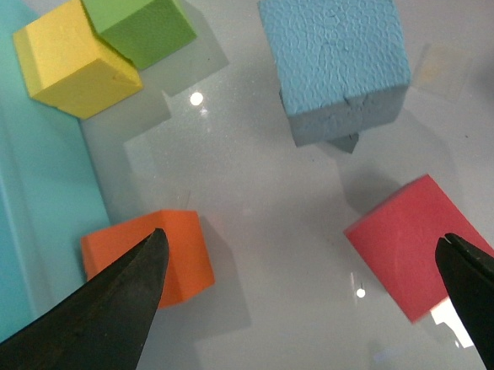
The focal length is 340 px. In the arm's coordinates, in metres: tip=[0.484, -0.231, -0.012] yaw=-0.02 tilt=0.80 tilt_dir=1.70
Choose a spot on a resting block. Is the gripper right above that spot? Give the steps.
Resting block: at (396, 237)
Spot straight below the gripper: (308, 255)
Gap right in the picture: about 0.050 m
Gap up in the picture: about 0.009 m
Picture right, in the arm's axes = (cos(yaw), sin(yaw)) = (cos(-0.02), sin(-0.02)) = (1.000, -0.020)
Picture up, in the arm's axes = (-sin(yaw), cos(yaw)) = (0.020, 1.000)
Move = gap right * picture right + gap up * picture up = 0.050 * (1.000, -0.020) + 0.009 * (0.020, 1.000) = (0.050, 0.008) m
Goal = tip + move = (0.484, -0.231) + (0.050, 0.008) = (0.534, -0.223) m
Distance to move = sqrt(0.050^2 + 0.008^2) = 0.051 m
Lined up (within 0.02 m)? 0.051 >= 0.02, so no
